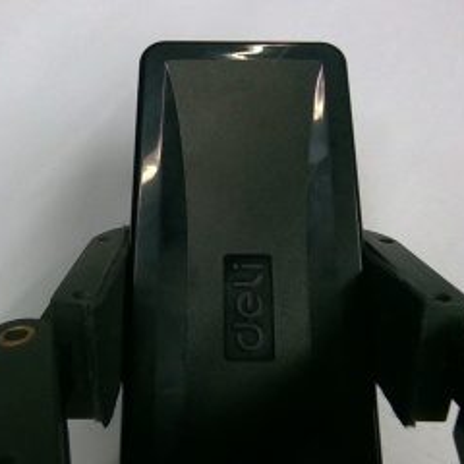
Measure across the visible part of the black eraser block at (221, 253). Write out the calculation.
Real size: about 4.3 cm
Edges: (134, 253), (360, 253)
Size in the image = 360 - 134 = 226 px
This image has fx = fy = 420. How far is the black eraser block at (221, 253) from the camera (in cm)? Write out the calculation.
Depth = focal length * real size / size in the image = 420 * 4.3 / 226 = 8.0 cm
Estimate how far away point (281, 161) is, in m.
0.085
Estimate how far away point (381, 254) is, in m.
0.079
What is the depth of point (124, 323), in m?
0.077
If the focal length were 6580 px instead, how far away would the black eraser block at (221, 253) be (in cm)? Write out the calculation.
Depth = focal length * real size / size in the image = 6580 * 4.3 / 226 = 125.2 cm
